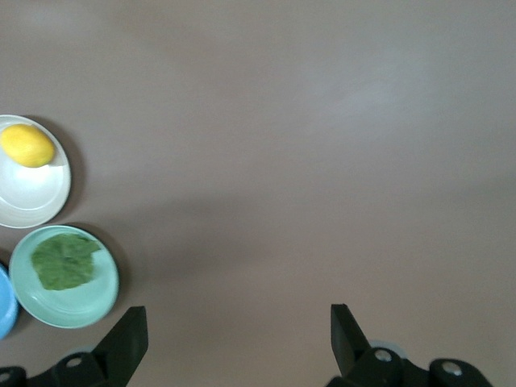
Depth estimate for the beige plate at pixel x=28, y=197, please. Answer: about 55.4 cm
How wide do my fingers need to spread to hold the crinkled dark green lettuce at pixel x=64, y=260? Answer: about 12.0 cm
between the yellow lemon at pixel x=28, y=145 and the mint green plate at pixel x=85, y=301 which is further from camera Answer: the mint green plate
